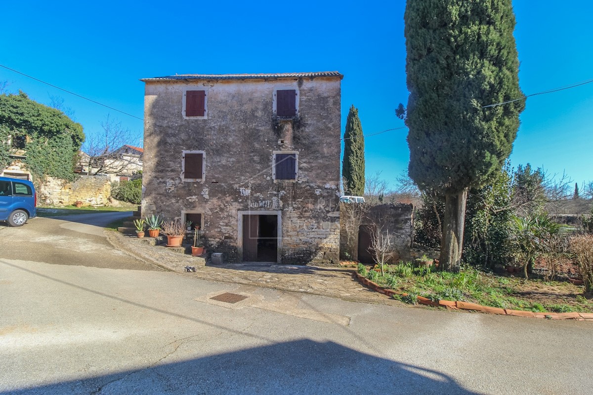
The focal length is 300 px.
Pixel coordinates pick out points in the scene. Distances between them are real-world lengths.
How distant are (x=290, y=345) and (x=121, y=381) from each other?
6.42 feet

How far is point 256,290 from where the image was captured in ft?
21.9

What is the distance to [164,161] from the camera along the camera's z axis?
39.1 feet

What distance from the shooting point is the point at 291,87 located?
38.8 ft

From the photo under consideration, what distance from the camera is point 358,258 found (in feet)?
40.0

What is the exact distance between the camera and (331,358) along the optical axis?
3699mm

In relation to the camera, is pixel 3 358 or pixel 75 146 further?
pixel 75 146

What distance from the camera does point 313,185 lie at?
1162cm

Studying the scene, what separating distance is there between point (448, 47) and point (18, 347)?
9.94 m

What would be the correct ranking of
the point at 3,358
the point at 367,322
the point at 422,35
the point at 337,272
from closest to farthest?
the point at 3,358 → the point at 367,322 → the point at 422,35 → the point at 337,272

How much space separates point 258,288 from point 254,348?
3.01m

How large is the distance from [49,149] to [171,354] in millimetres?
21469

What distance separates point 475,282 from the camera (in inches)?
288

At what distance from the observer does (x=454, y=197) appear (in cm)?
828

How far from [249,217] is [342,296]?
647 centimetres

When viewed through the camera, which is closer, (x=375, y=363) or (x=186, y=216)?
(x=375, y=363)

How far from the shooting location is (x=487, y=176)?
757cm

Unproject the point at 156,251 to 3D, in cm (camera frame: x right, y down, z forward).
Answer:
(-439, 168, 930)

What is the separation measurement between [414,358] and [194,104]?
1155 centimetres

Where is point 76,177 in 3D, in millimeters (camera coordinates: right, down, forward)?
(-15337, -1429, 20688)

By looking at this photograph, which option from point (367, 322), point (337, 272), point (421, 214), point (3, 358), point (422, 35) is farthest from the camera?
point (421, 214)

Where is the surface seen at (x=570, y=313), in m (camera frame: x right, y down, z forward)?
(5.09, 2.16, 5.53)
